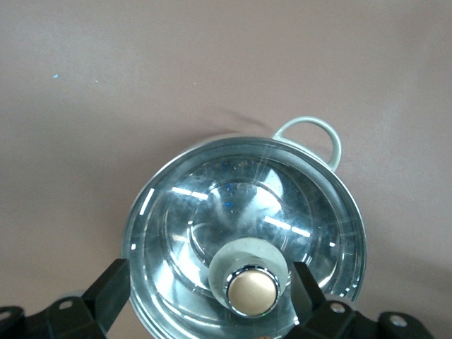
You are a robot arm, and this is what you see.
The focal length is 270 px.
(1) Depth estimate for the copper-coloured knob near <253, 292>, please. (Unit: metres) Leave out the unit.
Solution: 0.209
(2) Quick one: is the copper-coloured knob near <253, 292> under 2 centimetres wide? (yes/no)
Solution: No.
